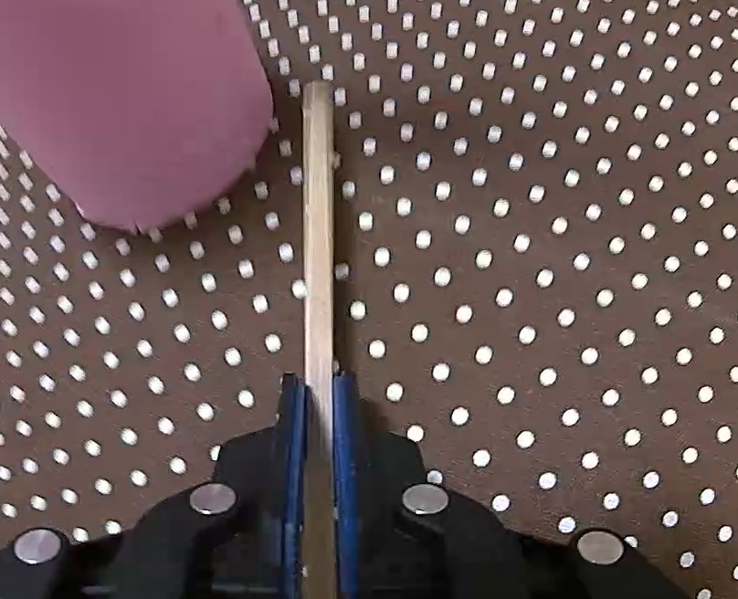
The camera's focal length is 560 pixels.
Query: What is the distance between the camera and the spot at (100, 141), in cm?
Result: 11.7 cm.
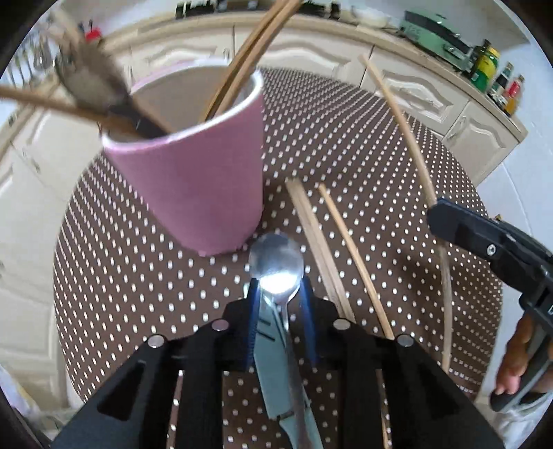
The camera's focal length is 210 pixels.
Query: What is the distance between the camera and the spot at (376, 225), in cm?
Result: 17.9 cm.
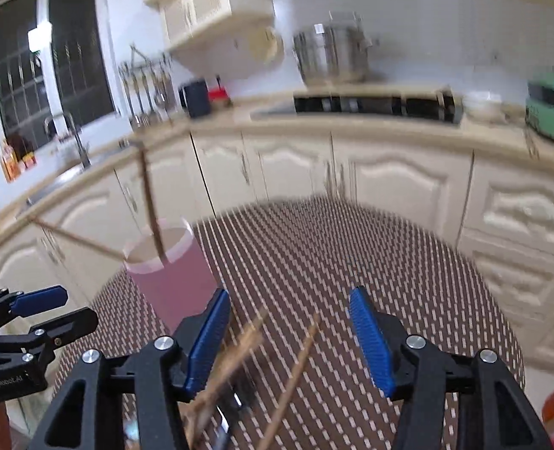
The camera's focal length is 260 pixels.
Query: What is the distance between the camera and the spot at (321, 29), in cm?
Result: 72.6 cm.
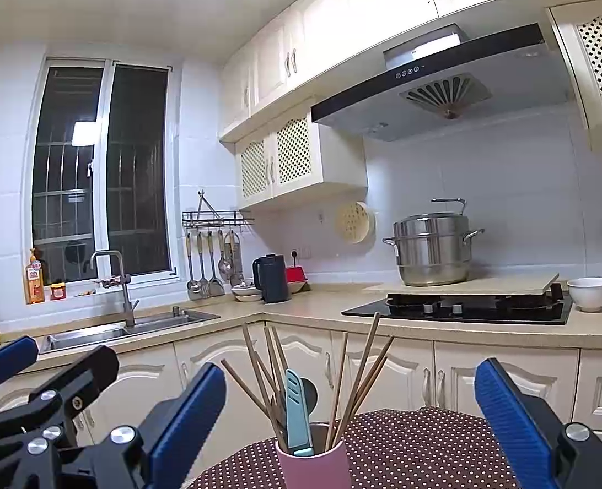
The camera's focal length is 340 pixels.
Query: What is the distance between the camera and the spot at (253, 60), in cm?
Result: 170.6 cm.
